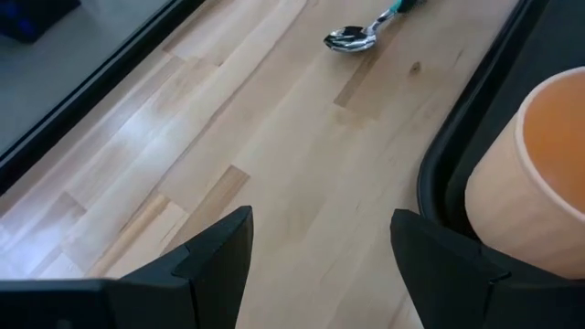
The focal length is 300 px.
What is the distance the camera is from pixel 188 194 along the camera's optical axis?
24.9 centimetres

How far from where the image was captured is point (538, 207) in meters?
0.12

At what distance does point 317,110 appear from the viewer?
10.43 inches

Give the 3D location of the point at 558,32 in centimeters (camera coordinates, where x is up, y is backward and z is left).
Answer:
(11.8, -25.7, -23.0)

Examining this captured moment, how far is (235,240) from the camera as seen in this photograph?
0.08 metres

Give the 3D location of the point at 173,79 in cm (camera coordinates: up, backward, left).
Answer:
(9.5, -31.7, 13.1)

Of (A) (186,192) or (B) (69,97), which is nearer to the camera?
(A) (186,192)

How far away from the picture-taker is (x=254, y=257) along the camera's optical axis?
0.708ft

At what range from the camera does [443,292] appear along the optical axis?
74 millimetres

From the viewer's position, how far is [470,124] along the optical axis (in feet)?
0.74

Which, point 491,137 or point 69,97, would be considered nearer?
point 491,137

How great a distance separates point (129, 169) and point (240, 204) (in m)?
0.12

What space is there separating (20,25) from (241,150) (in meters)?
2.57

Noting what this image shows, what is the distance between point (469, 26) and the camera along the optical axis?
0.28m

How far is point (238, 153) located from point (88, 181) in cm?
14.7

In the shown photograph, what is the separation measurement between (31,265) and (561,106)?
0.39 metres

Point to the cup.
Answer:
(539, 174)

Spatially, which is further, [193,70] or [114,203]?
[193,70]
